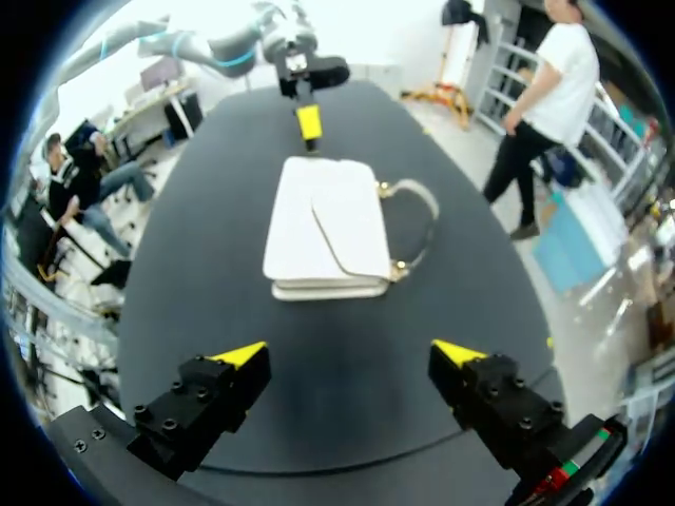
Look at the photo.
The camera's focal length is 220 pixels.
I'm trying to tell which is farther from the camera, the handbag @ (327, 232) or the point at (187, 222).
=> the point at (187, 222)
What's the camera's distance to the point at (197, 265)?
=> around 27.5 cm
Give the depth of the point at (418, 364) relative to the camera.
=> around 23.1 cm
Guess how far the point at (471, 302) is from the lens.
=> around 27.3 cm
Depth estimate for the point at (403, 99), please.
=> around 245.5 cm
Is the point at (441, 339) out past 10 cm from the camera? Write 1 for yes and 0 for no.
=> 1
